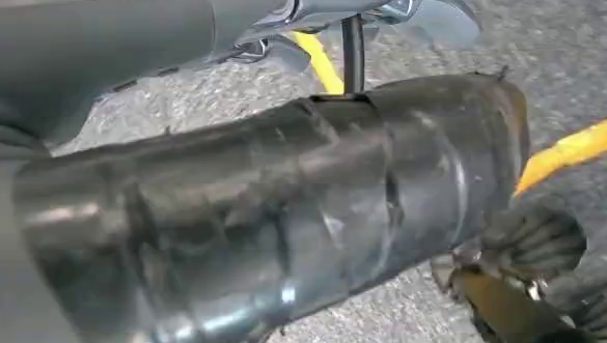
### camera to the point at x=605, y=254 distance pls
60.4 cm

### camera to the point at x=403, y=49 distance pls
69.5 cm

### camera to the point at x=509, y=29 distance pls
59.0 cm

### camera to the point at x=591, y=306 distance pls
62.7 cm

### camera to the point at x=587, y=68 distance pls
54.7 cm

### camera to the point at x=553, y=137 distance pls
60.0 cm

